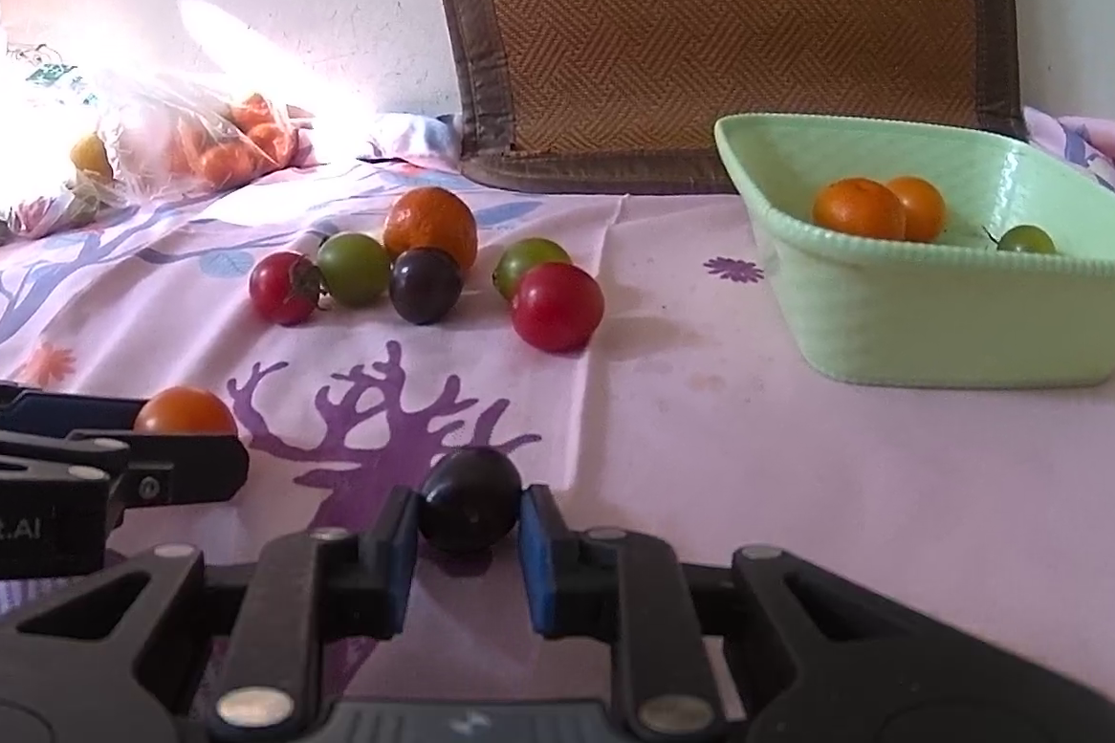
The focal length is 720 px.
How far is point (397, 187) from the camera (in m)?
0.430
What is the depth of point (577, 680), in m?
0.131
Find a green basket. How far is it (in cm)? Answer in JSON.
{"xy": [956, 311], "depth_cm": 17.0}
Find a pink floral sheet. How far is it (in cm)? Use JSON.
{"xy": [744, 445], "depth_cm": 18.6}
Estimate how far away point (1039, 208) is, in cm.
24.8
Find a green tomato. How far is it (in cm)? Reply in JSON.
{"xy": [520, 254], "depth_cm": 25.8}
